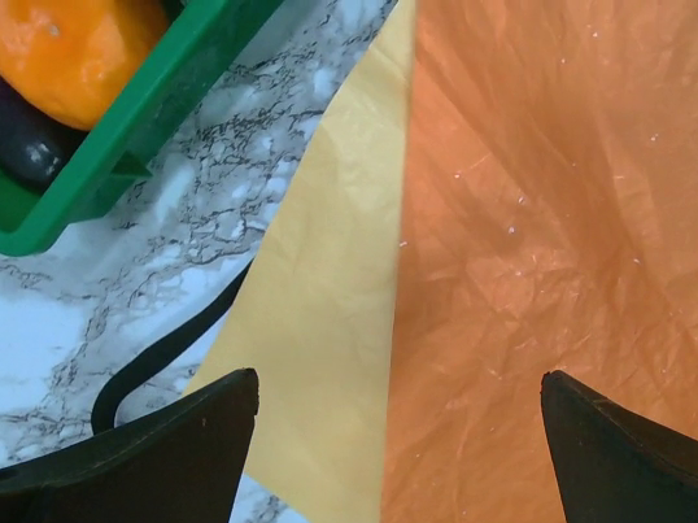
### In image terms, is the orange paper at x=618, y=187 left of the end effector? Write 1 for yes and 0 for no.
0

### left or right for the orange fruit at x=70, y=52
left

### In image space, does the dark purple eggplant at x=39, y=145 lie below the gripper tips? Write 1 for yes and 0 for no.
0

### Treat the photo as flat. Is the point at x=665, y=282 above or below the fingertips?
above

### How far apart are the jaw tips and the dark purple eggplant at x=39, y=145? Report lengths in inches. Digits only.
8.9

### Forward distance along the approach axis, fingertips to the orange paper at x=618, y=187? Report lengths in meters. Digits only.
0.125

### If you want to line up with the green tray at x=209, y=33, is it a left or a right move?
left

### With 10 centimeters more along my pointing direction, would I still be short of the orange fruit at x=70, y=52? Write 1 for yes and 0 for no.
1

